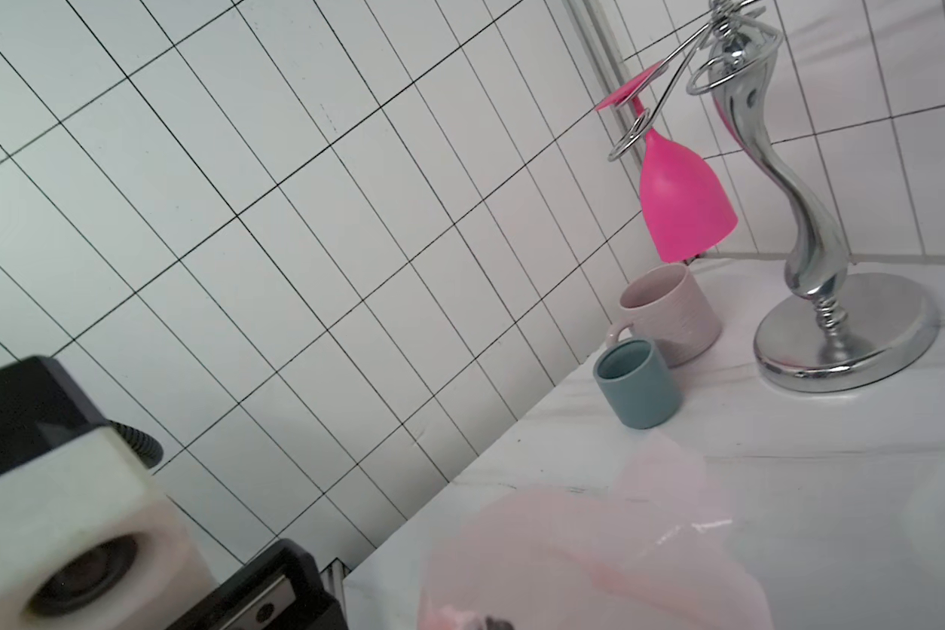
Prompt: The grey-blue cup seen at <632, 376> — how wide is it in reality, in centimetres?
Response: About 7.2 cm across.

